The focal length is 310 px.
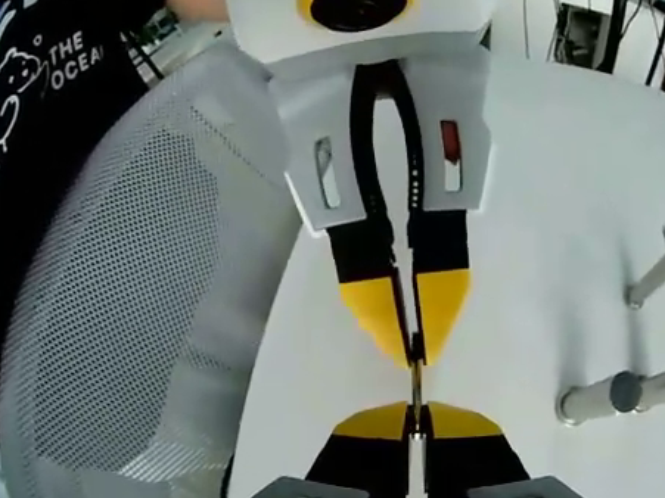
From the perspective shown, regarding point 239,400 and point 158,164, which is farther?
point 239,400

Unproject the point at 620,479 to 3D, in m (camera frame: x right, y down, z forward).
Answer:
(0.163, 0.143, 0.085)

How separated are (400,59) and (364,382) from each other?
0.568ft

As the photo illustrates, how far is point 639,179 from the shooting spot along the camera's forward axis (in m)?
0.19

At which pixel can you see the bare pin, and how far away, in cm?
(596, 397), 9.2 cm

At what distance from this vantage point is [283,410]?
18.6 centimetres

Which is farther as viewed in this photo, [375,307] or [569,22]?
[569,22]

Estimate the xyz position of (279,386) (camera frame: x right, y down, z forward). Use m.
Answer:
(-0.039, 0.092, 0.196)

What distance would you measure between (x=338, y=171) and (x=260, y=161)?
19.4 centimetres

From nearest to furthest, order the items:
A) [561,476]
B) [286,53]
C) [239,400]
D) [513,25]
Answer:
[286,53], [561,476], [239,400], [513,25]

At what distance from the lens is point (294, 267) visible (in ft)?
0.81

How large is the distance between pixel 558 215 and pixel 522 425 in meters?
0.16

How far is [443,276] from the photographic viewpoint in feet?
0.36

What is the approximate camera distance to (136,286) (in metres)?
0.20

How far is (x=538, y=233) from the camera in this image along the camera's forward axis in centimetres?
19.6

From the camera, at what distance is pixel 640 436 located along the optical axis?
93 millimetres

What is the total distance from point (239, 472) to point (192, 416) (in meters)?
0.11

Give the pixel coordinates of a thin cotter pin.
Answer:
(415, 382)

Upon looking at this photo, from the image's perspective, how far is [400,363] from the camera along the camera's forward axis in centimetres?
12.4
